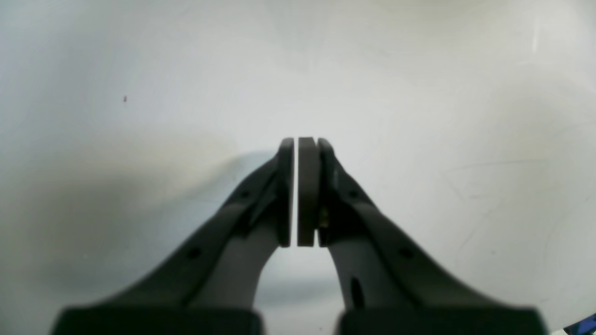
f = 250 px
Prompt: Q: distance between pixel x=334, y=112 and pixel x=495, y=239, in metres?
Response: ~0.11 m

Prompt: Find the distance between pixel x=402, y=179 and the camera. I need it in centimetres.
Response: ~14 cm

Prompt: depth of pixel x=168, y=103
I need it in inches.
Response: ~6 in

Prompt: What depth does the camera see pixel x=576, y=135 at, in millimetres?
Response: ~118 mm

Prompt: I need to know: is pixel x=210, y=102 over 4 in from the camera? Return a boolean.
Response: true

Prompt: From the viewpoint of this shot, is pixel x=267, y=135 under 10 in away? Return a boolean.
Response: true

